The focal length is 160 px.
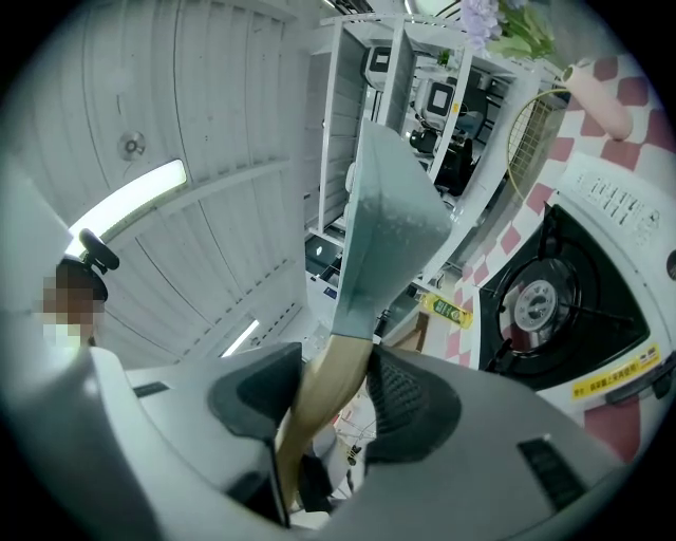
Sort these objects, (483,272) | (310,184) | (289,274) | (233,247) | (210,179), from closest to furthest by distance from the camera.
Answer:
(483,272) → (210,179) → (233,247) → (289,274) → (310,184)

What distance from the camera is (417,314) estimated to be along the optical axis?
2.33m

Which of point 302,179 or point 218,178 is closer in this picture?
point 218,178

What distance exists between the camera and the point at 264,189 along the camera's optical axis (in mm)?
1981

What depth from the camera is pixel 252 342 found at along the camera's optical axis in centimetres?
336.7

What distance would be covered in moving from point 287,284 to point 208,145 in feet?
10.05

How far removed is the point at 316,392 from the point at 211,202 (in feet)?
6.81

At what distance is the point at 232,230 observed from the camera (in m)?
1.85

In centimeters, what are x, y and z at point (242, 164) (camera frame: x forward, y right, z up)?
(151.5, -110.2, 121.3)

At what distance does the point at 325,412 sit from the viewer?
0.07 metres

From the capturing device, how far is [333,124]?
101.3cm

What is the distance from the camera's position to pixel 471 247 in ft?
4.84

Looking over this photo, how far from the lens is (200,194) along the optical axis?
1.12 metres

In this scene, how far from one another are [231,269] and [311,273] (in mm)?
3709

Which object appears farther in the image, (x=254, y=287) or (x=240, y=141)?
(x=254, y=287)

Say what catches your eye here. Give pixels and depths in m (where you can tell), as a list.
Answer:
- handle (327, 392): 0.071 m
- stove (560, 308)
- pan (391, 223): 0.051 m

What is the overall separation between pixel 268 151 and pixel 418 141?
1985 millimetres

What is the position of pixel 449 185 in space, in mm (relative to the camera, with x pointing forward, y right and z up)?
(1361, 1183, 866)
